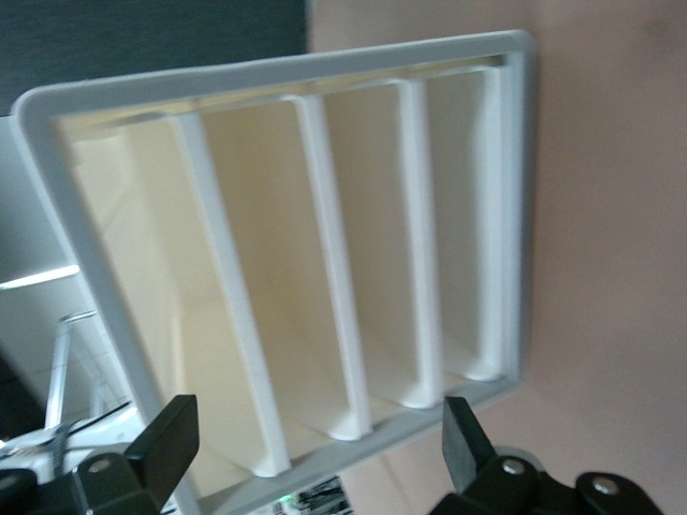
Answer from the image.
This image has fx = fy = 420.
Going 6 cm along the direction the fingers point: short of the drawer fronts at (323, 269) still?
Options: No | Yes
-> Yes
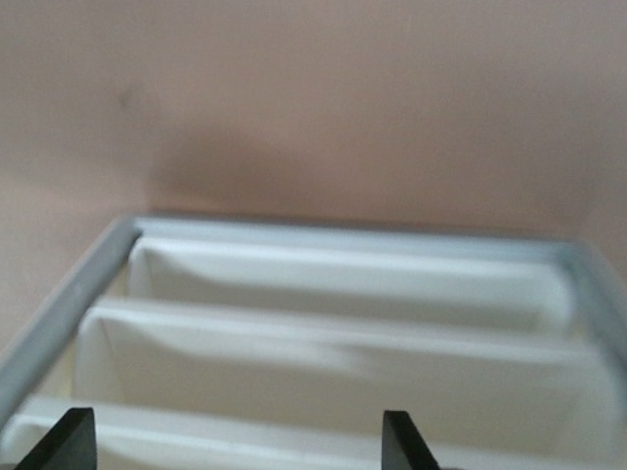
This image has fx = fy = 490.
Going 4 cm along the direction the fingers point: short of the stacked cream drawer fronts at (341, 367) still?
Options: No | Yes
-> Yes
